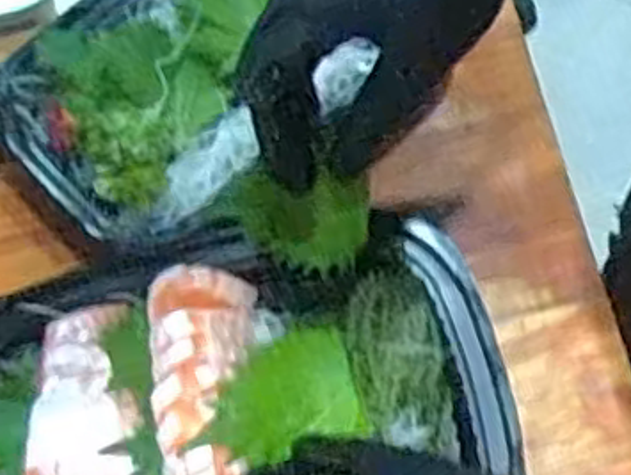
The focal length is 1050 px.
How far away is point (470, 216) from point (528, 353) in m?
0.07

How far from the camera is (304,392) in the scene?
0.47 metres

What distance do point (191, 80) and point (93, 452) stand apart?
189 mm

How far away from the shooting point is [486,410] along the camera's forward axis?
1.501 feet

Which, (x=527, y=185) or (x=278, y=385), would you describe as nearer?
(x=278, y=385)

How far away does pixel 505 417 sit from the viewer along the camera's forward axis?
0.46 metres

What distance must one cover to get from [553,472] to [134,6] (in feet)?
1.00

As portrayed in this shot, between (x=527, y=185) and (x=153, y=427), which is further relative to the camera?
(x=527, y=185)

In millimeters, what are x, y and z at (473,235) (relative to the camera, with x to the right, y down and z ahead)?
(78, -1, 514)

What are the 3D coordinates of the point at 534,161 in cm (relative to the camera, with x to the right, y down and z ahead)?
(10.9, -3.8, 52.1)

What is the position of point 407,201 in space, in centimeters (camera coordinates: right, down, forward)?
(4.6, -1.8, 52.4)

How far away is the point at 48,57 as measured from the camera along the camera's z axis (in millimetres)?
521

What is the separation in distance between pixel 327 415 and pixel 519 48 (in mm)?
213

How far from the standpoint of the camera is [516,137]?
0.53 m

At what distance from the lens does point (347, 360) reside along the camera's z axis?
1.570 feet

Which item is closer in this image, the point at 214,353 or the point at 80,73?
the point at 214,353

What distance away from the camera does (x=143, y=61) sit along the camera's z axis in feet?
1.72

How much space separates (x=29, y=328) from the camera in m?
0.49

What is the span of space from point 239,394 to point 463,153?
16.8 centimetres

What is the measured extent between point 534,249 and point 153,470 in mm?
206

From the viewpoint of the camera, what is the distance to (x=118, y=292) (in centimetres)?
49.3
